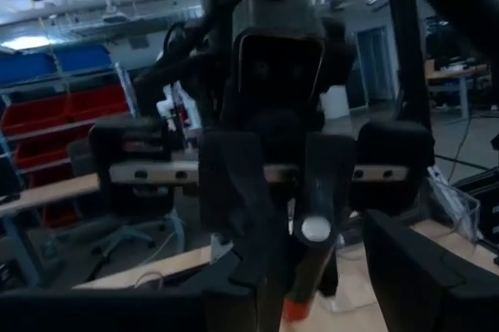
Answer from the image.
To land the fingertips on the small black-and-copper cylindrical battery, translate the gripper 3 mm to the left, 7 mm down and 2 mm forward.
